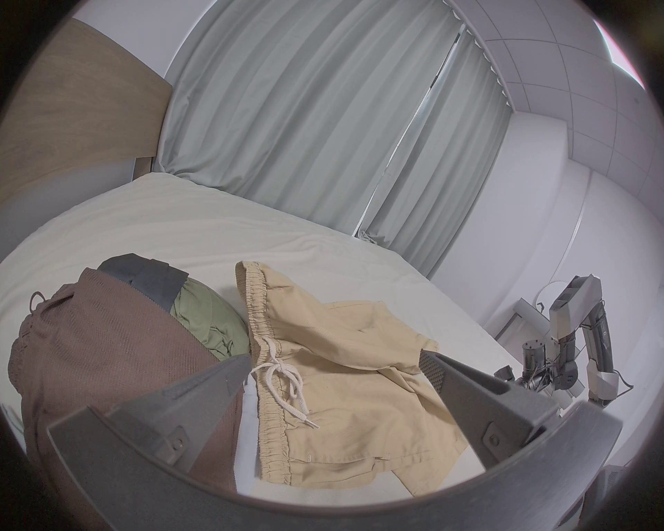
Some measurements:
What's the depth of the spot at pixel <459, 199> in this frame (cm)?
161.5
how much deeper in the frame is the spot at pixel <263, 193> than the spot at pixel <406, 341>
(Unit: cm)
58.2
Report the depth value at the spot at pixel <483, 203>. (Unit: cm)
168.5
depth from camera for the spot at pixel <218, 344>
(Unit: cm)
19.4
